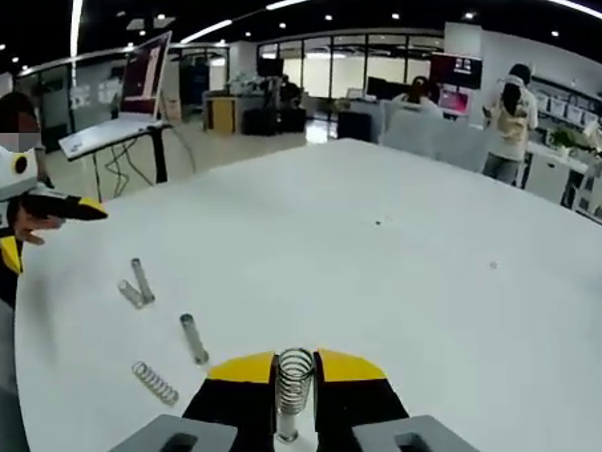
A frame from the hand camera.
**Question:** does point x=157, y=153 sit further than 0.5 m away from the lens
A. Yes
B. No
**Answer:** A. Yes

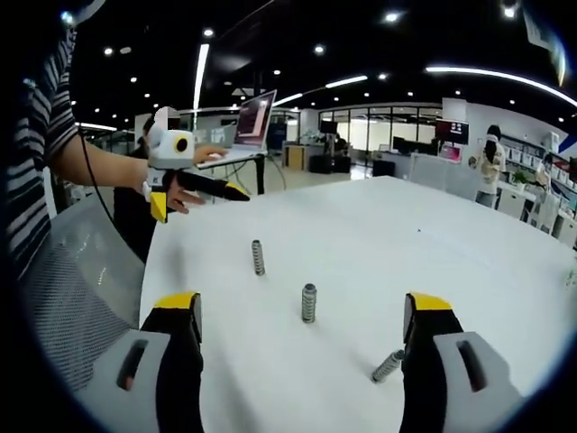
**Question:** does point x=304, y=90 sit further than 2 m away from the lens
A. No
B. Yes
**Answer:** B. Yes

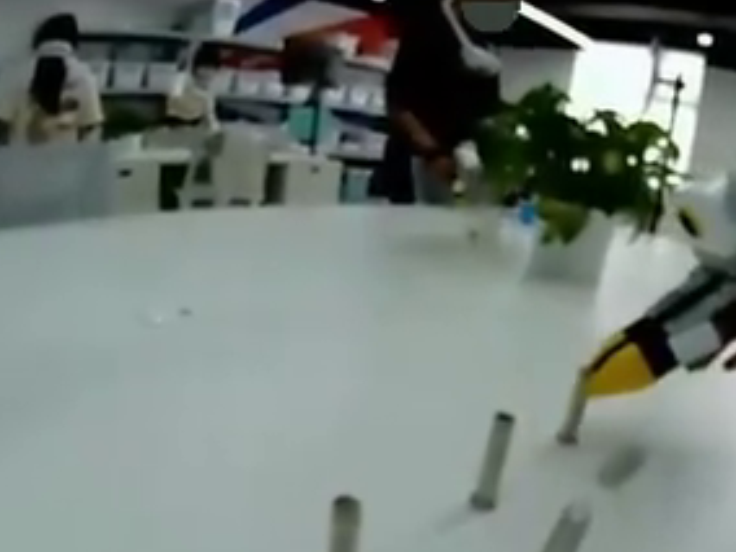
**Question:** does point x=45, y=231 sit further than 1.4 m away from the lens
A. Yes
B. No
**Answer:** B. No

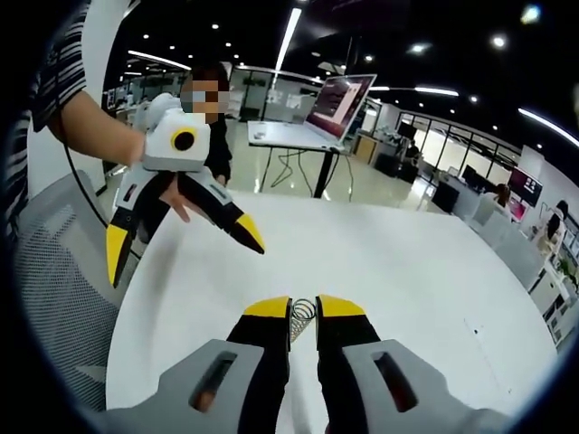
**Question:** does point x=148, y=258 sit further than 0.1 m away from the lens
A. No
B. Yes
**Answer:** B. Yes

